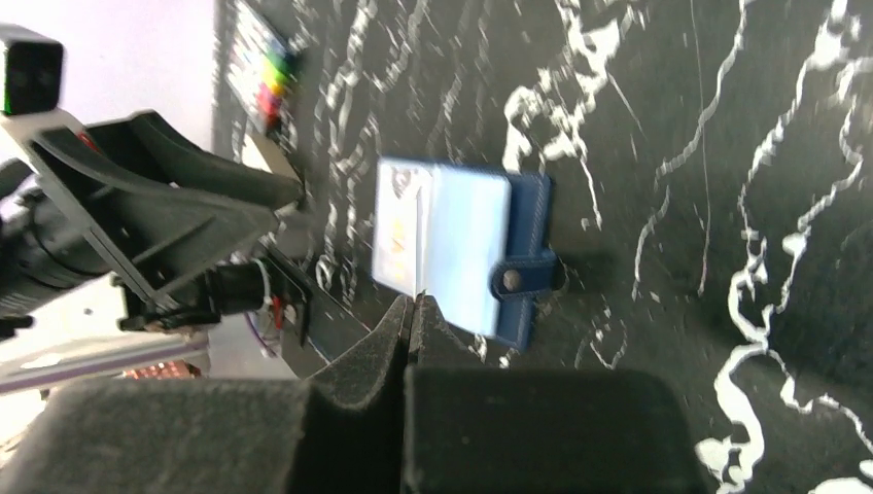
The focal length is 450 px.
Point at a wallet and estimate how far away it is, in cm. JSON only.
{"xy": [462, 215], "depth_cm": 27.0}
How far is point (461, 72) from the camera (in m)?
0.28
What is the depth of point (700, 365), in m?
0.19
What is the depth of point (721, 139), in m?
0.18
